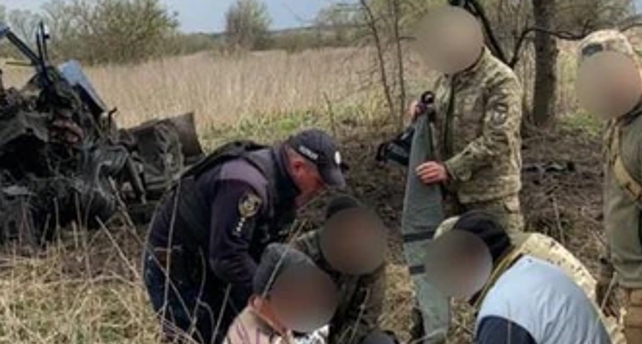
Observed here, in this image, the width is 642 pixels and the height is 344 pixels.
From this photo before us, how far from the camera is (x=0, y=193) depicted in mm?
7411

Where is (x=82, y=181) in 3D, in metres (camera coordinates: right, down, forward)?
(-1.80, 0.07, 7.82)

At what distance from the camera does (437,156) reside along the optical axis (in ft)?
15.9

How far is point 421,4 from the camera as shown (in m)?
10.7

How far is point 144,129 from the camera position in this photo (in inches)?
356

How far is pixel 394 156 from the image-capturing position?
519 centimetres

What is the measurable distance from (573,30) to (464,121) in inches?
234

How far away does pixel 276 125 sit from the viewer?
14319 mm

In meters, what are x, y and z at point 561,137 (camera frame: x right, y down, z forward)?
(2.36, -0.34, 10.26)

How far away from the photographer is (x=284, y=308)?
10.00 feet

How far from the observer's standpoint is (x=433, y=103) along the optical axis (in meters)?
4.86

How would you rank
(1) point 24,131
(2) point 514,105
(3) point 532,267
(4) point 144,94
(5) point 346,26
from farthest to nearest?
1. (4) point 144,94
2. (5) point 346,26
3. (1) point 24,131
4. (2) point 514,105
5. (3) point 532,267

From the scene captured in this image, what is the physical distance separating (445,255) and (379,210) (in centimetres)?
496

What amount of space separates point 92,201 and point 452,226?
16.5 ft

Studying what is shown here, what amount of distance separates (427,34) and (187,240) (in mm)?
1612

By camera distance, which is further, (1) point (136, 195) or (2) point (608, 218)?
(1) point (136, 195)

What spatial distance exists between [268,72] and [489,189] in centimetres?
1202

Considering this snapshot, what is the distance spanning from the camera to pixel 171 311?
387 centimetres

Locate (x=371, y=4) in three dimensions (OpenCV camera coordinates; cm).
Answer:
(51, -168, 1056)

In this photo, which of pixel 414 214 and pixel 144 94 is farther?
pixel 144 94

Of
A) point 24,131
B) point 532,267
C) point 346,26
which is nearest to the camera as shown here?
point 532,267

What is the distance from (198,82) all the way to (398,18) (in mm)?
6022
